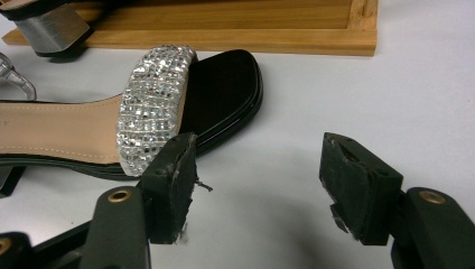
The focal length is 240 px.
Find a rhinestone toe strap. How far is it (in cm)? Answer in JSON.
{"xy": [156, 87], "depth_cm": 13.2}
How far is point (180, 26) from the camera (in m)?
0.256
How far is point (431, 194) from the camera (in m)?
0.063
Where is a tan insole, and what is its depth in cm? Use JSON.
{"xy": [66, 131], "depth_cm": 15.7}
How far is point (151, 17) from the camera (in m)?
0.283
